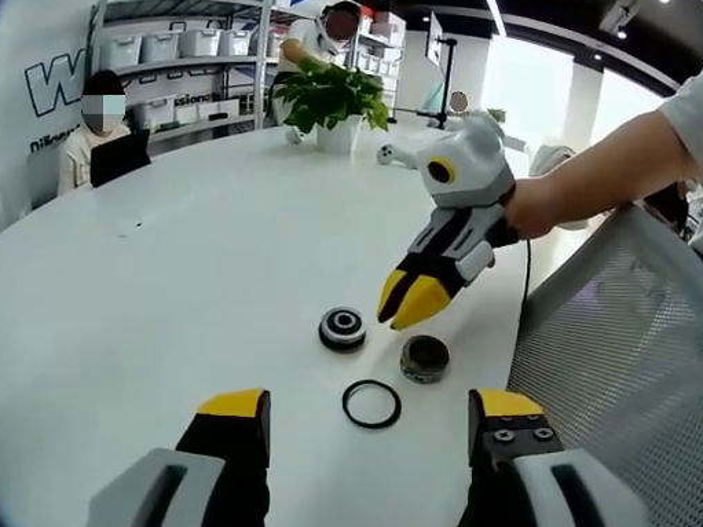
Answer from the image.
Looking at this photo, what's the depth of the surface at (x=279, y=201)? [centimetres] 53.2 cm
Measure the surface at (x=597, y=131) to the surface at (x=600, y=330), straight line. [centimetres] 555.3 cm
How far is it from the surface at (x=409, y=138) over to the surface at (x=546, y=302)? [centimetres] 116.1 cm
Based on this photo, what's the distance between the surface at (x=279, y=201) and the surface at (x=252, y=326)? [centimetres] 31.6 cm
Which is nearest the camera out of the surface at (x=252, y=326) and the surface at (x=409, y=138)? the surface at (x=252, y=326)
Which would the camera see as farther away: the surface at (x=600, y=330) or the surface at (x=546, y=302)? the surface at (x=546, y=302)
